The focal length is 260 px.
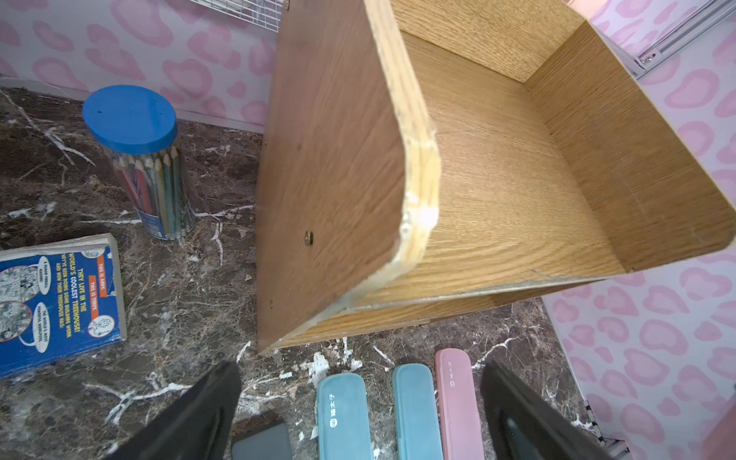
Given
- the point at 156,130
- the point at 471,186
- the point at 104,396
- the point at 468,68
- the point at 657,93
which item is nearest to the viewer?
the point at 471,186

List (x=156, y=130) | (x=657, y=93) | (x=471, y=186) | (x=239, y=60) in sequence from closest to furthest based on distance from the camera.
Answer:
(x=471, y=186)
(x=156, y=130)
(x=239, y=60)
(x=657, y=93)

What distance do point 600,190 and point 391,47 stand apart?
31.3 cm

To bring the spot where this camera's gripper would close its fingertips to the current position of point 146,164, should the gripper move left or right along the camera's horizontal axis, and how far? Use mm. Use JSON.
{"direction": "left", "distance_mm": 211}

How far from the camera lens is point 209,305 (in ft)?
1.24

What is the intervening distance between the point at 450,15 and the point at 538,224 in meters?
0.20

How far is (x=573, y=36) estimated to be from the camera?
0.29m

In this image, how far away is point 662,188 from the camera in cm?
23.1

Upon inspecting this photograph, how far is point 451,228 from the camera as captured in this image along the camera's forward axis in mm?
172

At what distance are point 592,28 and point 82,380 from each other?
2.222 feet

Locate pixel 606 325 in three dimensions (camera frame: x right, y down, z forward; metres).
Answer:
(0.625, 0.228, 0.648)

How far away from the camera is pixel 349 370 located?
1.387ft

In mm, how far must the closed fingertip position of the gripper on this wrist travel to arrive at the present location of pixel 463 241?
111

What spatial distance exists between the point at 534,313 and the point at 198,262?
0.76 m

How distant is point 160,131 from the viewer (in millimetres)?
242

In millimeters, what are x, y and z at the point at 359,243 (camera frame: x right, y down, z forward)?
(0, 4, 82)

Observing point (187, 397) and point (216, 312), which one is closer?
point (187, 397)

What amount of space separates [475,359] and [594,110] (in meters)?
0.45

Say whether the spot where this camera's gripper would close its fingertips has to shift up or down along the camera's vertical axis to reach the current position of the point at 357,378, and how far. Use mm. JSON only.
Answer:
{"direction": "down", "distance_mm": 168}

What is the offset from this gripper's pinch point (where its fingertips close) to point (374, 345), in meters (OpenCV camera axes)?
(0.026, 0.143, 0.361)

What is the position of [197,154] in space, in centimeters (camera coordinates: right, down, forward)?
(-28.9, -12.4, 45.8)

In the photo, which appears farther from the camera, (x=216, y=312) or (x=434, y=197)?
(x=216, y=312)

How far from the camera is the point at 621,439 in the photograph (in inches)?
24.42

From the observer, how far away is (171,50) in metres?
0.41

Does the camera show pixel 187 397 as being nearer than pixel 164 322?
Yes

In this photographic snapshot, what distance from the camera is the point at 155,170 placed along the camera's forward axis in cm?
26.7

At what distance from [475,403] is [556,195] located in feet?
1.32
